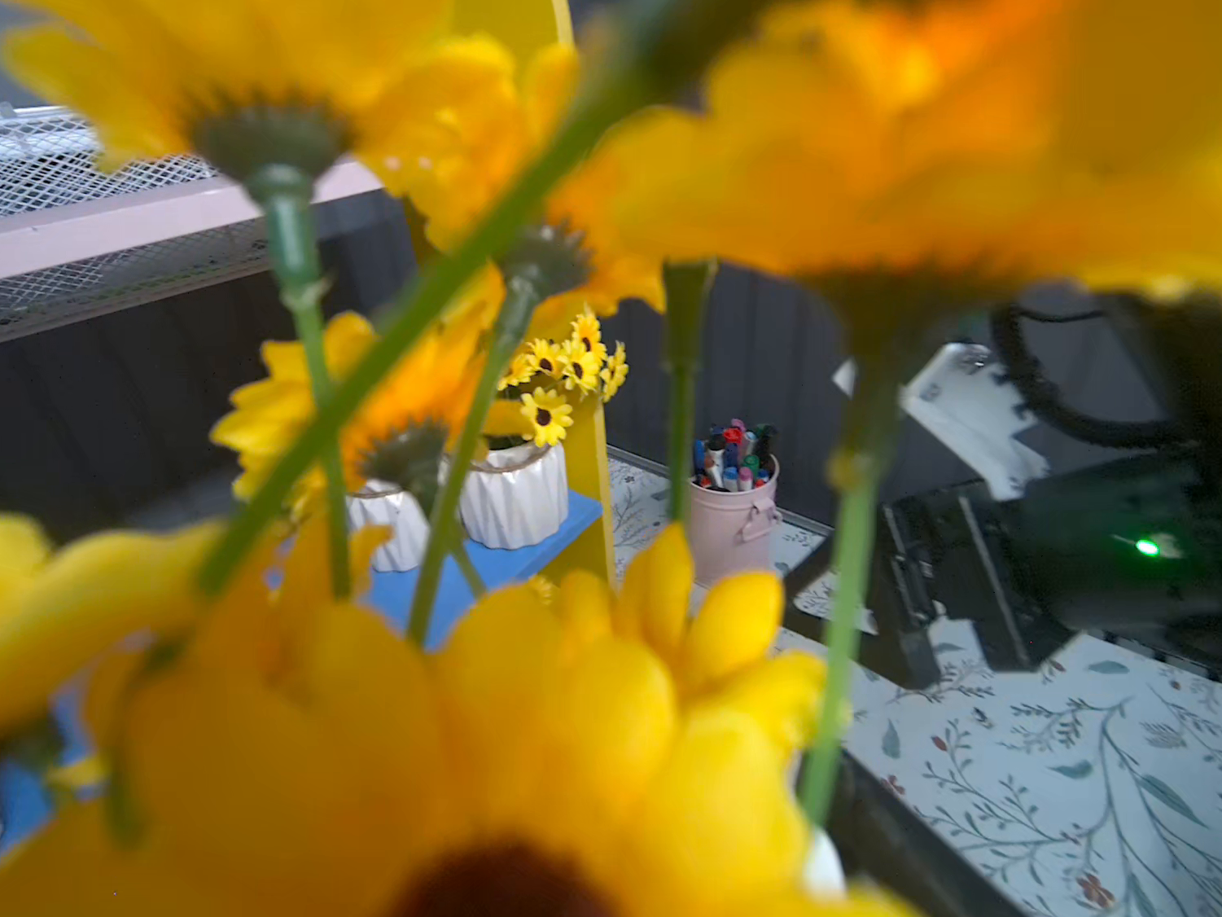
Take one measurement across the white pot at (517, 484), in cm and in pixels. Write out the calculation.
Actual size ≈ 7.7 cm
Edges: (509, 449), (517, 548)
Apparent size = √((517 − 509)² + (548 − 449)²) = 99 px
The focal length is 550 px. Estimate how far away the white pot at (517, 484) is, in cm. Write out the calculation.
Depth = focal length × actual size / apparent size = 550 × 7.7 / 99 = 42.8 cm
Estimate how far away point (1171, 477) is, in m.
0.184
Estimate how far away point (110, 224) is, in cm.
19.2
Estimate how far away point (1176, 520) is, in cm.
18.0
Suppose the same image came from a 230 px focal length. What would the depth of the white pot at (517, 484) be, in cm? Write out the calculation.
Depth = focal length × actual size / apparent size = 230 × 7.7 / 99 = 17.9 cm
